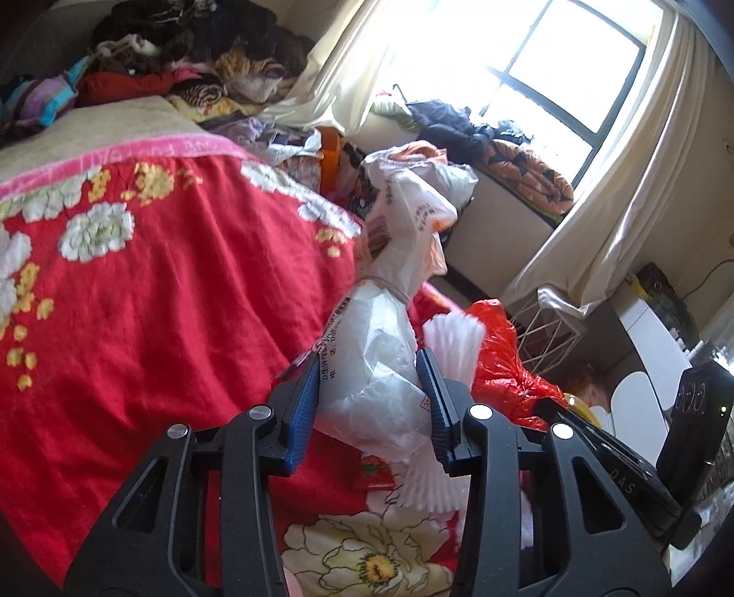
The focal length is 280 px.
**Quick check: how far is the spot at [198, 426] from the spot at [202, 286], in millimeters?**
Estimated: 133 mm.

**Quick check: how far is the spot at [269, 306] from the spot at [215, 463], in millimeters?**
Estimated: 201 mm.

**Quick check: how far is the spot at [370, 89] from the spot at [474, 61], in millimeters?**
Estimated: 1071 mm.

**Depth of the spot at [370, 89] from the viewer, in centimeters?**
I'd say 132.7 cm.

